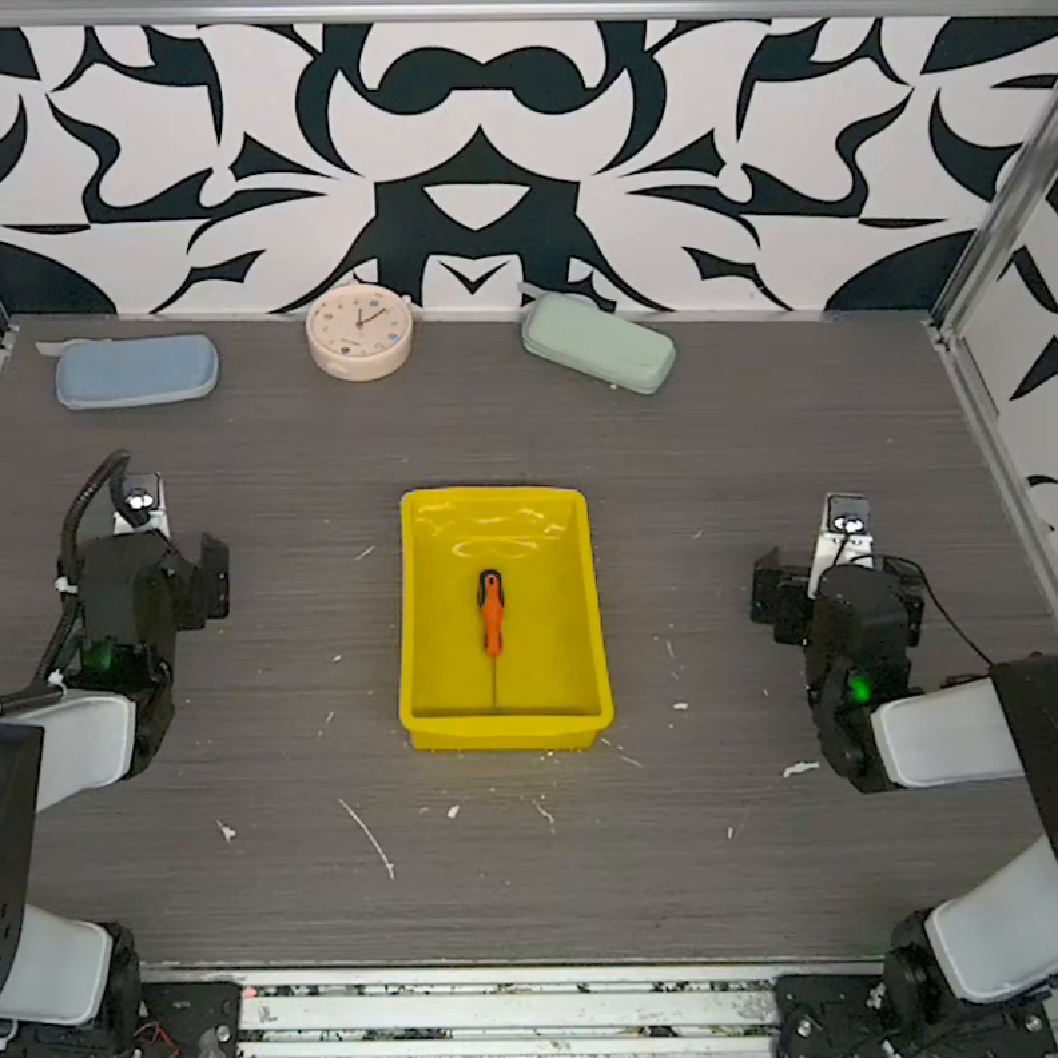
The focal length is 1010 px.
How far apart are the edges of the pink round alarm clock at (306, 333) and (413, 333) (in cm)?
12.6
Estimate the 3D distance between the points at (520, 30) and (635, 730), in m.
0.677
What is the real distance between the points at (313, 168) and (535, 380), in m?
0.346
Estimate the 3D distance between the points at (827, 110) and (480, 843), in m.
0.811
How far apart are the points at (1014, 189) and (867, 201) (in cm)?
15.0
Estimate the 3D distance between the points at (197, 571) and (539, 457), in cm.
41.8
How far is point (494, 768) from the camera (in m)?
0.887
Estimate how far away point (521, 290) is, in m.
1.253
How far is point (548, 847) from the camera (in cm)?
85.2
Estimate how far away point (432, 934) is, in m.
0.802
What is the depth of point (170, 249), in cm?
120.0
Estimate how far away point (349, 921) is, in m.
0.810
